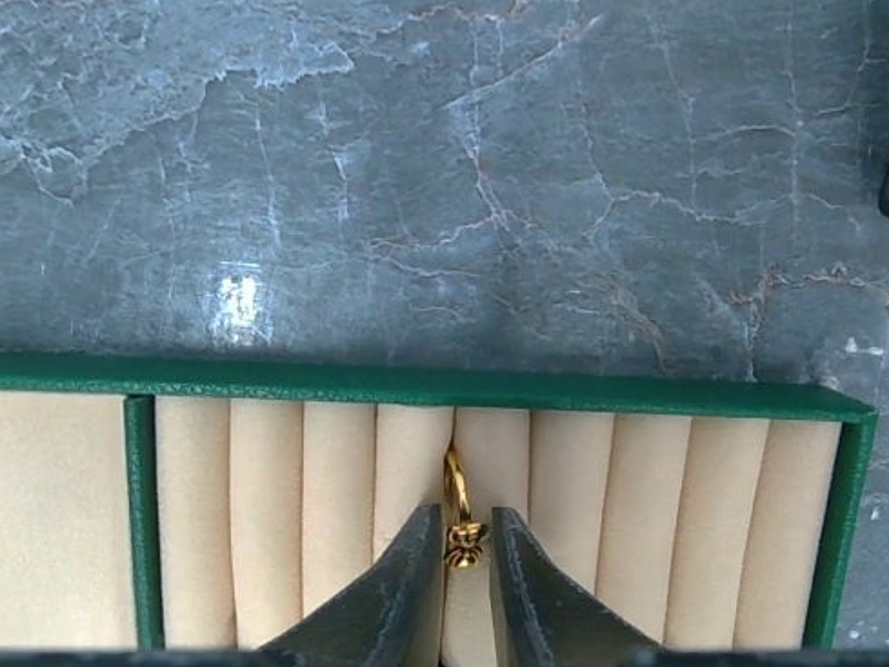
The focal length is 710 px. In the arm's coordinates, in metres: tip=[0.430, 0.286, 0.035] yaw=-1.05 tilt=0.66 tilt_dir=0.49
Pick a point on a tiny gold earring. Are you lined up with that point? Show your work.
Tiny gold earring: at (468, 533)
Spot straight below the gripper: (465, 519)
Offset right in the picture ≈ 0.001 m
Offset up in the picture ≈ -0.003 m
Picture right, in the arm's axes = (cos(yaw), sin(yaw)) = (cos(-1.05), sin(-1.05)) = (0.498, -0.867)
Picture up, in the arm's axes = (-sin(yaw), cos(yaw)) = (0.867, 0.498)
Move = offset right × picture right + offset up × picture up = 0.001 × (0.498, -0.867) + (-0.003) × (0.867, 0.498) = (-0.002, -0.002) m
New position = tip + move = (0.430, 0.286) + (-0.002, -0.002) = (0.428, 0.284) m
Distance to move = √((-0.002)² + (-0.002)²) = 0.003 m
Lined up (within 0.02 m)? 0.003 < 0.02, so yes
